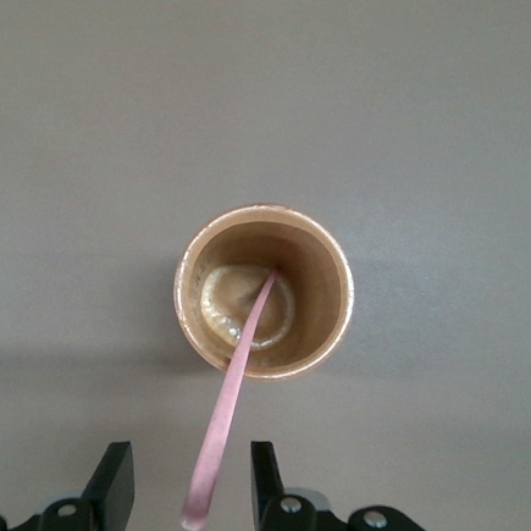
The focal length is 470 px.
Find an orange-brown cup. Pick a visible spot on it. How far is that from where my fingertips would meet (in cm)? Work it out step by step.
Where the fingertips would meet: pixel (190, 466), depth ≈ 16.4 cm
Orange-brown cup: pixel (289, 320), depth ≈ 29.5 cm
Ahead = object depth - fingertip depth = 29.5 - 16.4 = 13.1 cm
Right of the fingertips ≈ 5.3 cm
Down from the fingertips ≈ -4.4 cm
Distance = √(ahead² + right² + down²) = √(13.1² + 5.3² + (-4.4)²) = 14.8 cm
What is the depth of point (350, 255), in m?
0.329
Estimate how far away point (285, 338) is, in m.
0.285
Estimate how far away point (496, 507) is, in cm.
31.7
